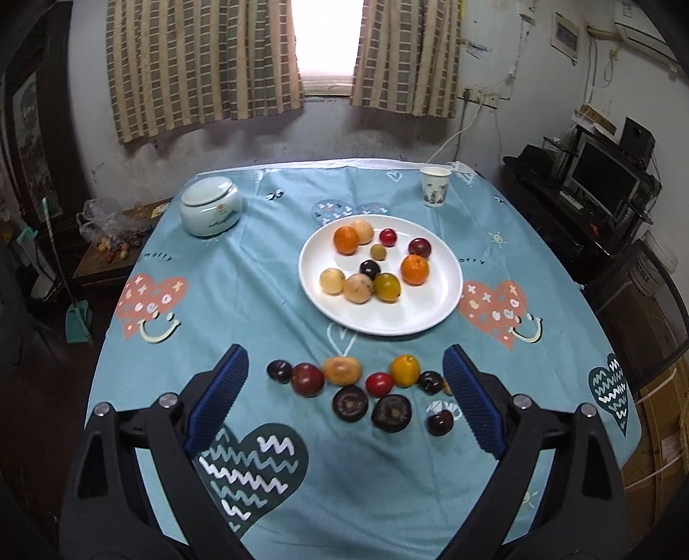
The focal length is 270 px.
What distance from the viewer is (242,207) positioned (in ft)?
1.76

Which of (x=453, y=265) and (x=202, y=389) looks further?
(x=453, y=265)

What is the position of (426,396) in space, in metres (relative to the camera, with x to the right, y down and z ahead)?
(0.100, 0.151, 0.289)

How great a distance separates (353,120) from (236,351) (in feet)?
3.83

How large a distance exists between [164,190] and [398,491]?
144.7 cm

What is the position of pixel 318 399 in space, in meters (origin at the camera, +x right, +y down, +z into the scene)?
(-0.031, 0.147, 0.284)

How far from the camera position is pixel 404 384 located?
28.4cm

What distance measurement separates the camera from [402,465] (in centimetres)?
22.8

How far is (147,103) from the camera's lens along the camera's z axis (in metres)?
0.67

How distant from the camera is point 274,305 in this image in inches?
14.44

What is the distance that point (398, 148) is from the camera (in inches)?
45.16

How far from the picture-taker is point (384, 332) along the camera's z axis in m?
0.31

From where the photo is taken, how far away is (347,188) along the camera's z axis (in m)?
0.61

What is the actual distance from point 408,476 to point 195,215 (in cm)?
52.4

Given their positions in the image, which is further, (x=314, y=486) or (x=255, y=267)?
(x=255, y=267)

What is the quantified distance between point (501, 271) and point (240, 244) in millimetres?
489

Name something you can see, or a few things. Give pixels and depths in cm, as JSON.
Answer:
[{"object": "blue tablecloth", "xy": [240, 275], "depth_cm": 40.5}, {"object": "lidded jar", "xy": [210, 208], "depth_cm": 43.6}]
